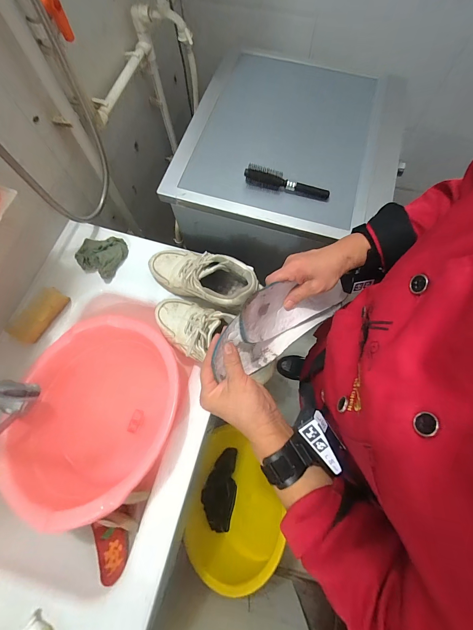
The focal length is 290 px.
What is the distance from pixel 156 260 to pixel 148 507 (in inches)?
18.69

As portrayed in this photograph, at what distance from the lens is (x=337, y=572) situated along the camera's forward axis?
0.30m

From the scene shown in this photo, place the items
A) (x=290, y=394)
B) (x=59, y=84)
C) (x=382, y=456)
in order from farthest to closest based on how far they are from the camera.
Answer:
(x=290, y=394) > (x=59, y=84) > (x=382, y=456)

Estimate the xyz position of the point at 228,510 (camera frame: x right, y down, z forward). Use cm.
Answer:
(-2.3, 60.7, 101.4)

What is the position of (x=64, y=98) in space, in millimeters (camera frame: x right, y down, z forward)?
(-341, -435, 545)

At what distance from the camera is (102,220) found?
2.914 feet

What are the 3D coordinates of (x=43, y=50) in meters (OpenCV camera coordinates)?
(-0.340, -0.468, 0.474)

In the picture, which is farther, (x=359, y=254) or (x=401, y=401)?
(x=359, y=254)

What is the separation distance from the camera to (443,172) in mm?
1284

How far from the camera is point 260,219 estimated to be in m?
0.66

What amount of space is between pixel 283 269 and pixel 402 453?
0.26 metres

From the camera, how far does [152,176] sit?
3.524 ft

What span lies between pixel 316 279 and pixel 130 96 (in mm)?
855

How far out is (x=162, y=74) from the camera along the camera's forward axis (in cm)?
94.8

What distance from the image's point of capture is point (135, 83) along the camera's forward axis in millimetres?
791

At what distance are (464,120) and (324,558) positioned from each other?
155.3cm

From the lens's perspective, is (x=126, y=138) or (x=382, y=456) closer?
(x=382, y=456)

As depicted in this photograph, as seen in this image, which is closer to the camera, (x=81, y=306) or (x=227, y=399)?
(x=227, y=399)

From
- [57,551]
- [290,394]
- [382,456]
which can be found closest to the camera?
[382,456]

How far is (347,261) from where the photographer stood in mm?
405

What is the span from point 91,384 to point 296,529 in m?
0.51

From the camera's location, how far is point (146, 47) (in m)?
0.70

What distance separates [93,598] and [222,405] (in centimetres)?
45.0
